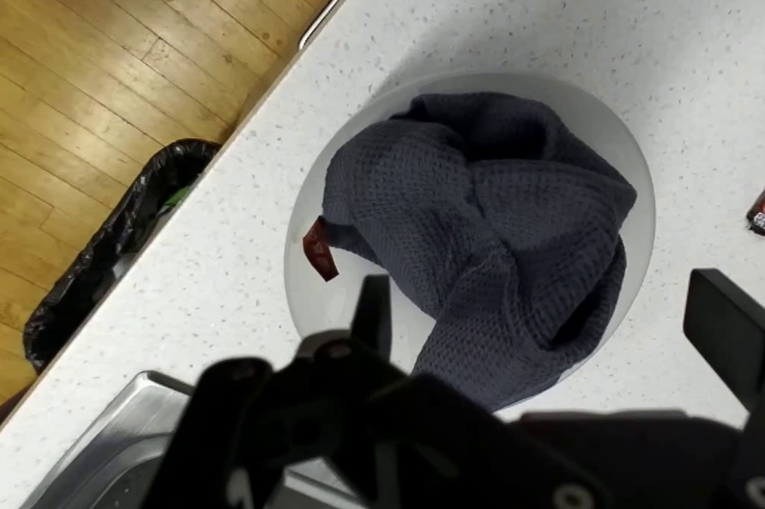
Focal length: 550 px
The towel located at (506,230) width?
About 14.5 centimetres.

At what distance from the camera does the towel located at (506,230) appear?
It's about 29.0 centimetres away.

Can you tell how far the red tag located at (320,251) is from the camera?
Somewhere near 29.4 centimetres.

